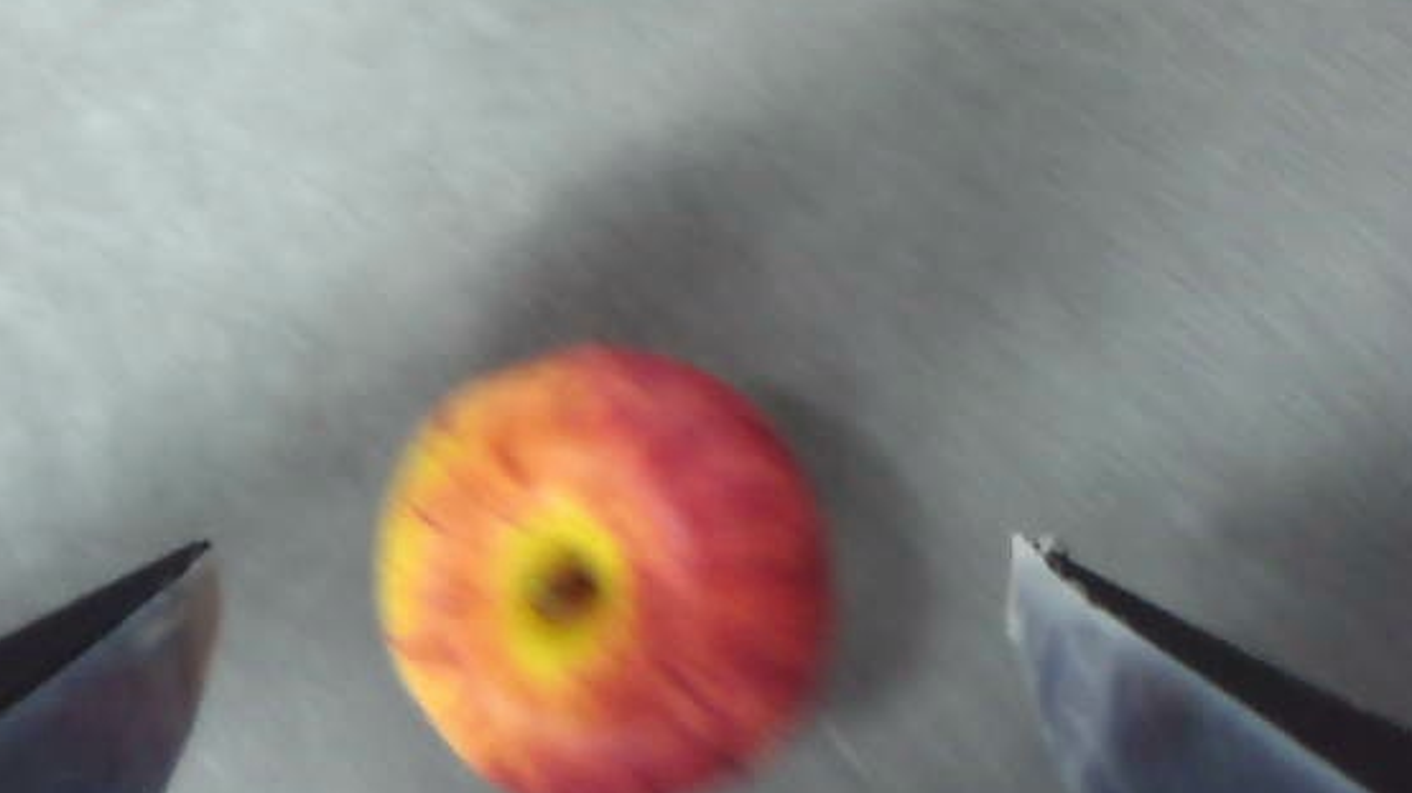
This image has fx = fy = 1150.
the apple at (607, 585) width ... 69 millimetres
